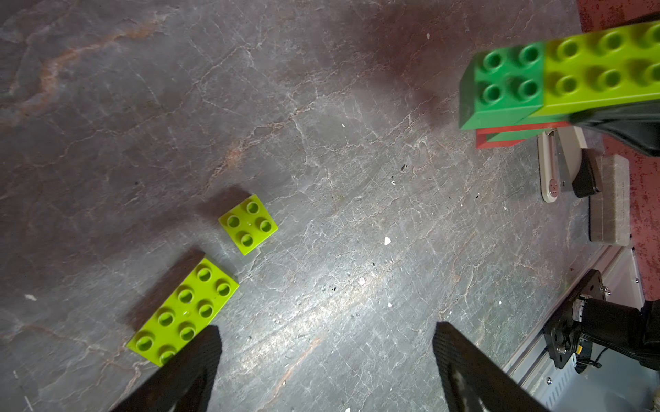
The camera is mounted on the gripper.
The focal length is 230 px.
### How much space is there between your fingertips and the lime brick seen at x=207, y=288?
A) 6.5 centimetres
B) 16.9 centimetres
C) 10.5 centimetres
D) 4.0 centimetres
C

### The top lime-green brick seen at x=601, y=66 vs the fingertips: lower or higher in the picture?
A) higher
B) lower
A

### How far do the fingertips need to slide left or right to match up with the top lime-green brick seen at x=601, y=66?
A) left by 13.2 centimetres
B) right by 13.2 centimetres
B

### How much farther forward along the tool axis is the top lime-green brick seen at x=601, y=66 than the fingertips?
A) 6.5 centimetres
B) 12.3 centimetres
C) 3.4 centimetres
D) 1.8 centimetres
A

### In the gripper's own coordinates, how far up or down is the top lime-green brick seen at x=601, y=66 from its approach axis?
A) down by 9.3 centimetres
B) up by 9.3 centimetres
B

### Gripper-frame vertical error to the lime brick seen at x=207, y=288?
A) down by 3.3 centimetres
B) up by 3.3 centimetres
A

